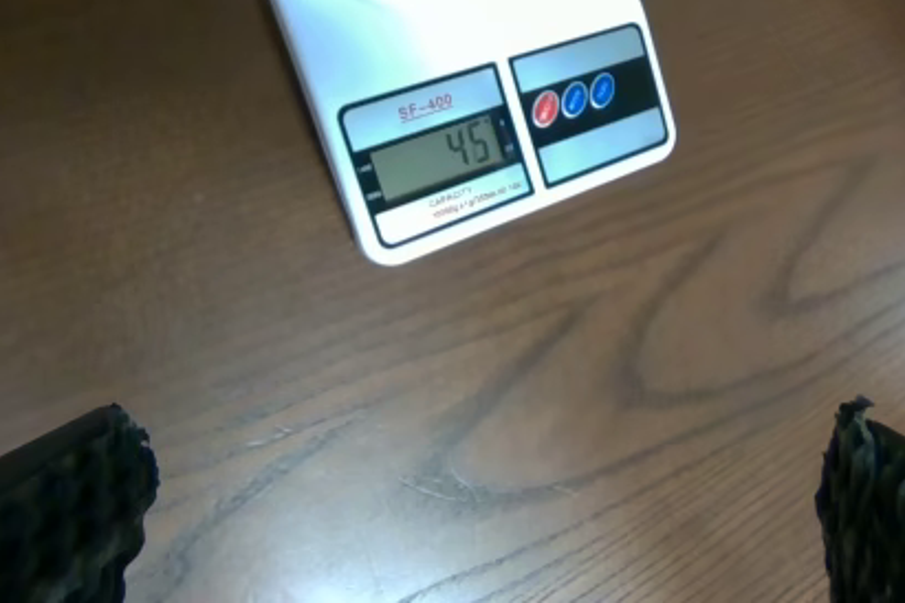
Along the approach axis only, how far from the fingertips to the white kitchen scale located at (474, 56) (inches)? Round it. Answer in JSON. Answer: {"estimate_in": 8}
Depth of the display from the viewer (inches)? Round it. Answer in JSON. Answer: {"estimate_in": 11}
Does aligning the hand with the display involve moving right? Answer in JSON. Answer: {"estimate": false}
